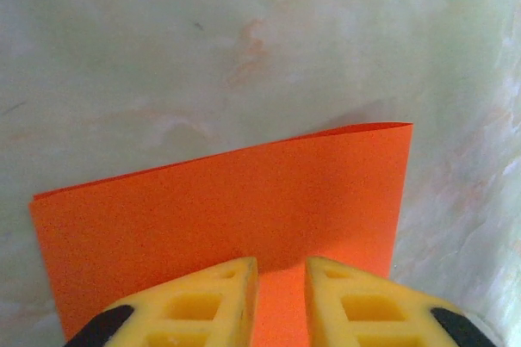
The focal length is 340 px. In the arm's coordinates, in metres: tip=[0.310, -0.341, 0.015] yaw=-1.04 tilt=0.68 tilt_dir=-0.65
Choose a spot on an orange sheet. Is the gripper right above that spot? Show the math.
Orange sheet: at (316, 194)
Where the gripper would land: (279, 251)
Error right in the picture ≈ 0.010 m
Error up in the picture ≈ 0.016 m
Picture right, in the arm's axes = (cos(yaw), sin(yaw)) = (cos(-1.04), sin(-1.04)) = (0.506, -0.862)
Picture up, in the arm's axes = (-sin(yaw), cos(yaw)) = (0.862, 0.506)
Move = error right × picture right + error up × picture up = 0.010 × (0.506, -0.862) + 0.016 × (0.862, 0.506) = (0.019, -0.001) m
Target = tip + move = (0.310, -0.341) + (0.019, -0.001) = (0.329, -0.342) m
Distance to move = √(0.019² + (-0.001)²) = 0.019 m
Lined up (within 0.02 m)? 0.019 < 0.02, so yes
